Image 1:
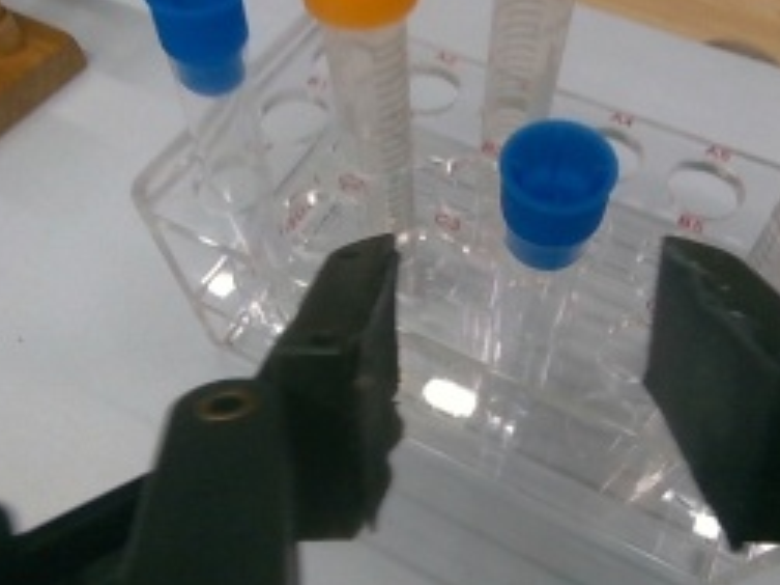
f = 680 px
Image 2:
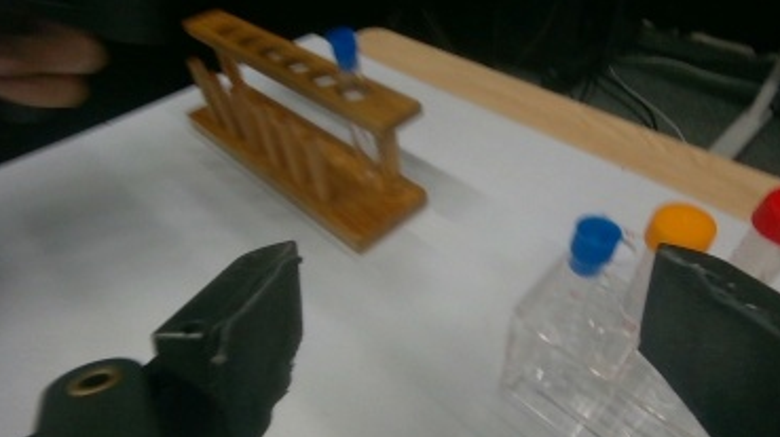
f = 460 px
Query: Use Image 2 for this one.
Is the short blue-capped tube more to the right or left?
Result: Right.
